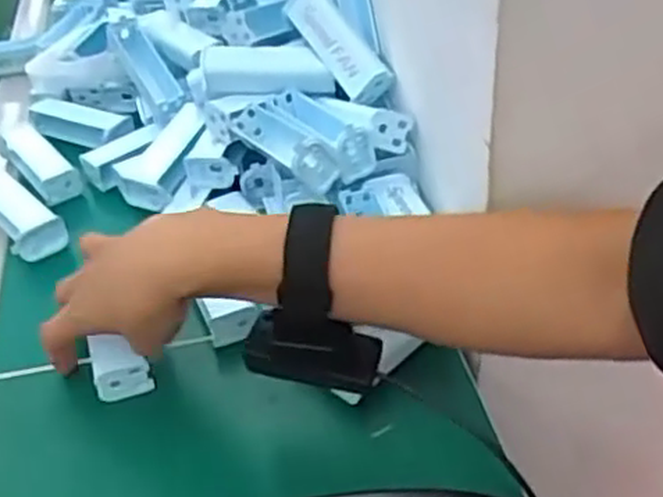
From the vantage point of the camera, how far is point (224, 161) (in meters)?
0.614

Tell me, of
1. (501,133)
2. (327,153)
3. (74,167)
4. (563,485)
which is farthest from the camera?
(74,167)

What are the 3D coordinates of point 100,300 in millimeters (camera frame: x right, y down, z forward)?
(-121, 27, 427)

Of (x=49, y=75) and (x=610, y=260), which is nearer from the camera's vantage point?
(x=610, y=260)

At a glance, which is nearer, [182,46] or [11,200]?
[11,200]

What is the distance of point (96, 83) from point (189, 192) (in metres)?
0.221

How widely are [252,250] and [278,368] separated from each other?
0.067 m

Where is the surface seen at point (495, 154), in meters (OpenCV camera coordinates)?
(0.083, -0.048, 0.419)

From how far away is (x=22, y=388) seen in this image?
51.5cm

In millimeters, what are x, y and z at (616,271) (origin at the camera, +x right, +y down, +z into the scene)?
(127, 10, 367)

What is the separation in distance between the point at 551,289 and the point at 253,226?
14.7cm

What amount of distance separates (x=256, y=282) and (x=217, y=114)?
0.249m

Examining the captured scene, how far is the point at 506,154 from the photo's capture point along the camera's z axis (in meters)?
0.421

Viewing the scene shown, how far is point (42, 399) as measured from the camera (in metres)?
0.513

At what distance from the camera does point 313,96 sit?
0.629m

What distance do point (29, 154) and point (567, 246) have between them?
19.46 inches

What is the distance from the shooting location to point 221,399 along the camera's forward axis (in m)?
0.523

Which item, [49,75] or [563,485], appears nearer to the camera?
[563,485]

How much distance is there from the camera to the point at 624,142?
446mm

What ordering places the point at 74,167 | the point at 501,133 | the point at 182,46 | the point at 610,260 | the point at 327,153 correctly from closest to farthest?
the point at 610,260, the point at 501,133, the point at 327,153, the point at 74,167, the point at 182,46

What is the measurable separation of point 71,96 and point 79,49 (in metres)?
0.047

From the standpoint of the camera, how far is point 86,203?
0.685 metres

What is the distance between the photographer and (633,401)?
549 mm
